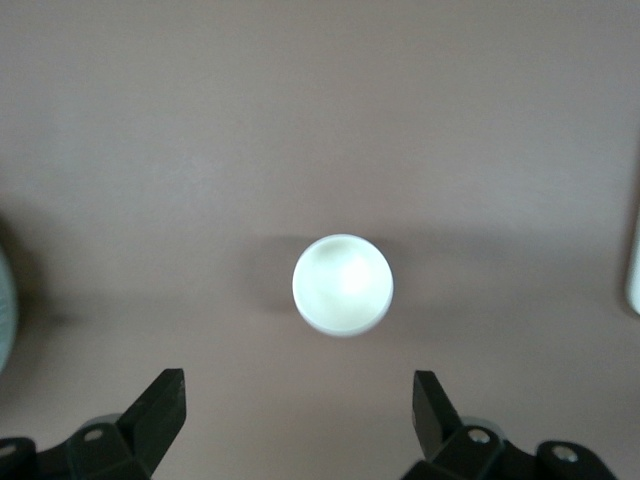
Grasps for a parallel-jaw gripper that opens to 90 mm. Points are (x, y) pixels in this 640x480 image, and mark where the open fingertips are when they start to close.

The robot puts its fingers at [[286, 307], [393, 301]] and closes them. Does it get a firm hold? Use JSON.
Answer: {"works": true}

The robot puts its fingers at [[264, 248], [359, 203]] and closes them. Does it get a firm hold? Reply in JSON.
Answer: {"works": false, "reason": "slips"}

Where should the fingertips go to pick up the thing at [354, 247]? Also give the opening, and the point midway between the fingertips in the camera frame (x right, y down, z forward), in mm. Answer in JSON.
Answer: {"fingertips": [[291, 303], [386, 254]], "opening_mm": 90, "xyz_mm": [14, 29, 326]}

